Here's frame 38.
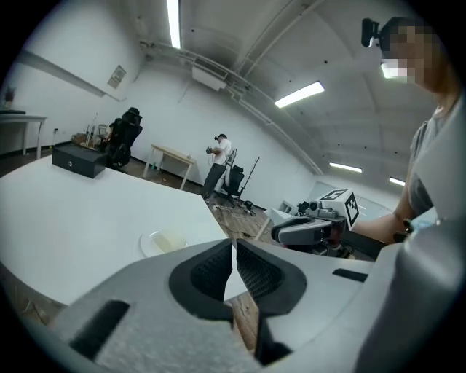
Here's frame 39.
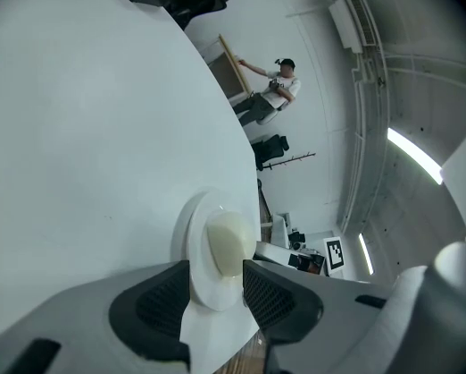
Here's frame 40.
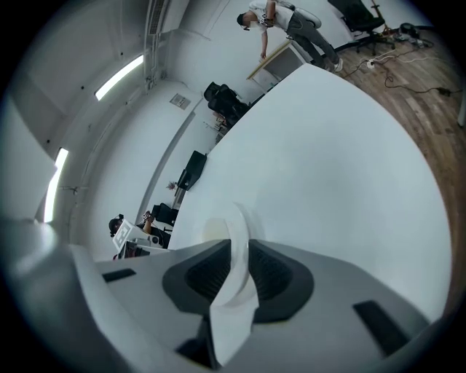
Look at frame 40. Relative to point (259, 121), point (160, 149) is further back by seven feet.
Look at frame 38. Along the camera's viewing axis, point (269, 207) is fourteen feet out.
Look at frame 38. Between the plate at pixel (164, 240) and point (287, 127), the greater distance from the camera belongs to point (287, 127).
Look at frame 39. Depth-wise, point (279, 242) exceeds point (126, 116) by four feet.
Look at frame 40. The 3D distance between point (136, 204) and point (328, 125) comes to eleven feet.
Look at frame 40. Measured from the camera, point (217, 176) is one foot away.
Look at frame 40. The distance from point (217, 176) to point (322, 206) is one foot.
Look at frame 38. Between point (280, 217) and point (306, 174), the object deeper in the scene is point (306, 174).
